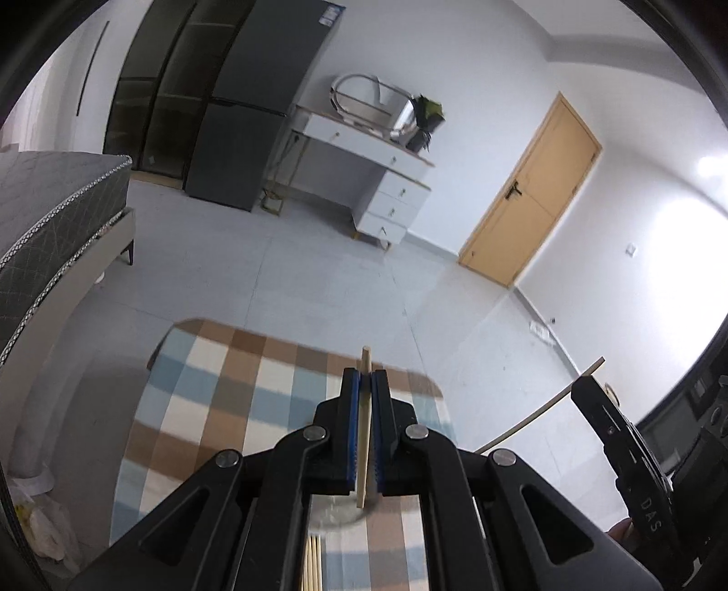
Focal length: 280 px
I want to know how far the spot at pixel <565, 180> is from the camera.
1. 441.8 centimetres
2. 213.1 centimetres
2

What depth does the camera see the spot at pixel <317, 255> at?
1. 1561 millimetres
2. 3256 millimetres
1

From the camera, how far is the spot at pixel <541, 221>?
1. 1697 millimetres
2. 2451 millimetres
2

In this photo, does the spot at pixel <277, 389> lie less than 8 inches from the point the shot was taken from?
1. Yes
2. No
2

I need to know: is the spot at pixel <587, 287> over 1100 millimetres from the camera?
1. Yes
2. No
1

